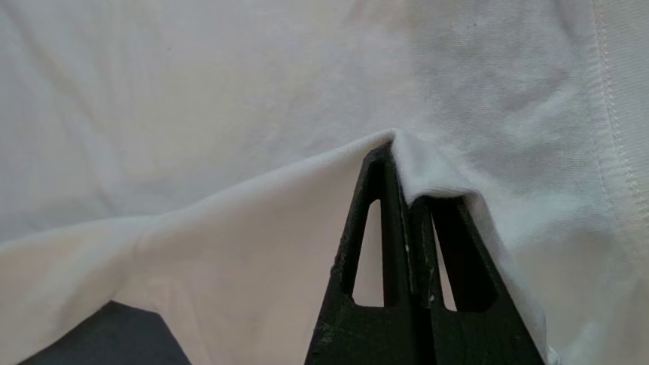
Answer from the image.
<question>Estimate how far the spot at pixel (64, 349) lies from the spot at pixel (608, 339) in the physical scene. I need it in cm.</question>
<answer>35cm</answer>
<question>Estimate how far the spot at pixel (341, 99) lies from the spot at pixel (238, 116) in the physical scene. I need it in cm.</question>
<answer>6cm</answer>
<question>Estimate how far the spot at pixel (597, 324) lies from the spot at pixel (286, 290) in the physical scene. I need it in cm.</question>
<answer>12cm</answer>
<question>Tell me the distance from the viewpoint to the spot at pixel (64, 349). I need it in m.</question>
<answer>0.35m</answer>
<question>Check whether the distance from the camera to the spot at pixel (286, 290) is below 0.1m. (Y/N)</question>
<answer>N</answer>
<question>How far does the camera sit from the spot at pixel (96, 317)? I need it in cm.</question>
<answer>33cm</answer>
